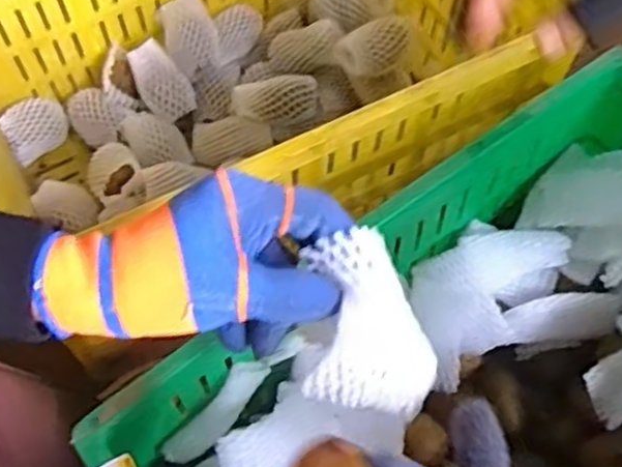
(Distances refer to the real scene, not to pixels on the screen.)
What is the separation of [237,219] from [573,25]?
25.1cm

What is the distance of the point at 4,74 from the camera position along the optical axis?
0.738 meters

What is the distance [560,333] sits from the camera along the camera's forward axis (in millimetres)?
606

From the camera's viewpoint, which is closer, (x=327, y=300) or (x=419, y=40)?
(x=327, y=300)

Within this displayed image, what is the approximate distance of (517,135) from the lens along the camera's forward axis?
533mm

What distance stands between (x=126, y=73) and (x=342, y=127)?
339 millimetres

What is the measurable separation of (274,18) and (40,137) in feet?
0.973

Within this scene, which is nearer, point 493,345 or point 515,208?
point 493,345

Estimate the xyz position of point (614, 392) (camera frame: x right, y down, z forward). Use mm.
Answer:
(226, 120, 552)

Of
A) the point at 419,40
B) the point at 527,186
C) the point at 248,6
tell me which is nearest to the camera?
the point at 527,186

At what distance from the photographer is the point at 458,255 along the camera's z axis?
0.565 meters

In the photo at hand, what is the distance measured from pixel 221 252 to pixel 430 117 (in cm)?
36.4

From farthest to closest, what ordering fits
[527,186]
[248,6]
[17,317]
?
[248,6] > [527,186] > [17,317]

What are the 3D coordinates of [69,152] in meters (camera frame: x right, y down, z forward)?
(-0.268, -0.090, 0.793)

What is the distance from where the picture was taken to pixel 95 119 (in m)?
0.776

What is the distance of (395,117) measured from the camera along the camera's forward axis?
55.9 centimetres

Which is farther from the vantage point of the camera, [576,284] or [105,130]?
[105,130]

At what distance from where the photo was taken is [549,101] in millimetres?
539

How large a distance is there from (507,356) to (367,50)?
1.081 feet

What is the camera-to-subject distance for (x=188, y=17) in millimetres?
802

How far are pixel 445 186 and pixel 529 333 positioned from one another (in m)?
0.162

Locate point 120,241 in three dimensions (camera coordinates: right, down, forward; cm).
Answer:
(-8.2, 0.4, 30.8)

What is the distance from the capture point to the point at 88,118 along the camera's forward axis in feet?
2.549
